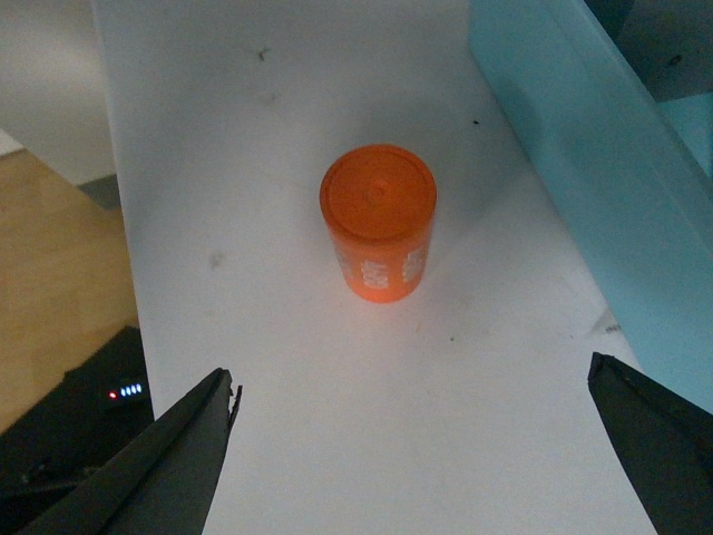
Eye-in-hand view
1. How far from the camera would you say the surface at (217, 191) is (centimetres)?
~27.7cm
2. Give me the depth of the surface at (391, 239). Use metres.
~0.168m
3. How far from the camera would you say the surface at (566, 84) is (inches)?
~7.7in
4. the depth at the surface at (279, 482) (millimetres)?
~218mm
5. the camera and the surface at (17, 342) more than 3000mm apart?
no
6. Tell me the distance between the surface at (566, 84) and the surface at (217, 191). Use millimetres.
~200mm
